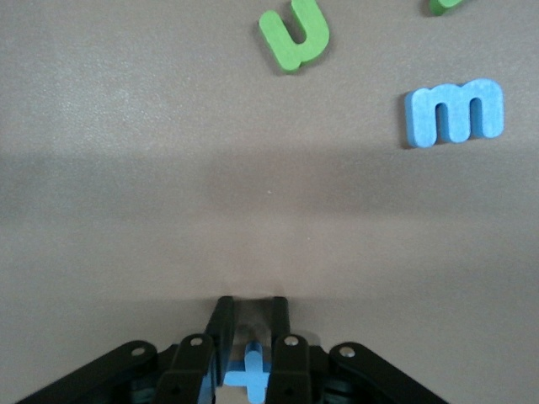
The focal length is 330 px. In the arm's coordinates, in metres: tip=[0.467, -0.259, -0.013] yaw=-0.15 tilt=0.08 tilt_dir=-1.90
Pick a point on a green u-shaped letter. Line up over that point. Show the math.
Green u-shaped letter: at (290, 54)
Where the gripper would land: (251, 328)
Offset right in the picture: about 0.020 m
Offset up in the picture: about 0.125 m
Picture right, in the arm's axes = (cos(yaw), sin(yaw)) = (cos(-0.15), sin(-0.15)) = (0.989, -0.149)
Picture up, in the arm's axes = (-sin(yaw), cos(yaw)) = (0.149, 0.989)
Move = offset right * picture right + offset up * picture up = 0.020 * (0.989, -0.149) + 0.125 * (0.149, 0.989) = (0.038, 0.121) m
New position = tip + move = (0.467, -0.259) + (0.038, 0.121) = (0.505, -0.138) m
Distance to move = sqrt(0.038^2 + 0.121^2) = 0.127 m
Lined up to begin with (within 0.02 m)? 0.127 >= 0.02, so no
